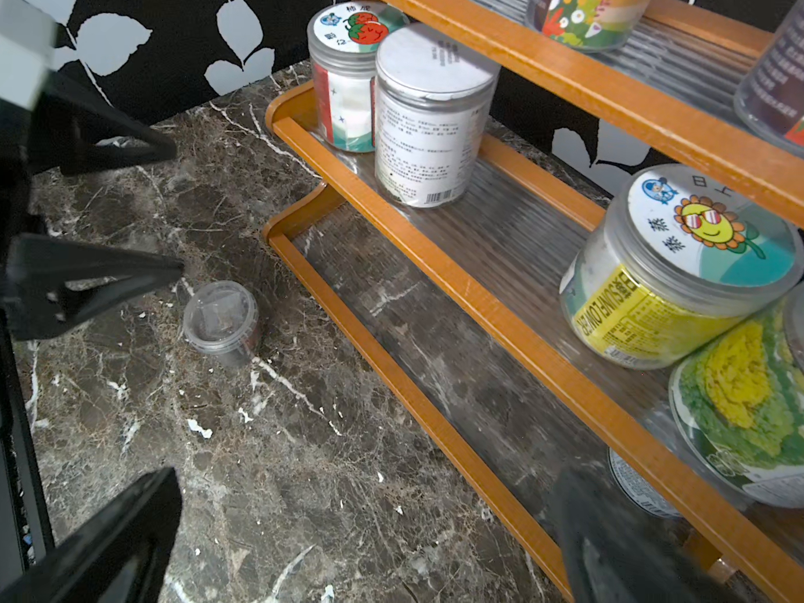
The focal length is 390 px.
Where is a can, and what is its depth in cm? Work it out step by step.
Location: (437, 81)
Edge pixels: (375, 105), (483, 130)
Apparent size = √((483 − 375)² + (130 − 105)²) = 111 px
Physical size ≈ 7.7 cm
Distance = focal length × physical size ÷ apparent size = 390 × 7.7 ÷ 111 = 27.1 cm
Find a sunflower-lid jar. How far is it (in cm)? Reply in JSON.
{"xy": [689, 258], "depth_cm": 18.8}
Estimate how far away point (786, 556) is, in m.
0.19
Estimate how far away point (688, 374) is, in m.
0.22
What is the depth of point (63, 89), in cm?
23.4
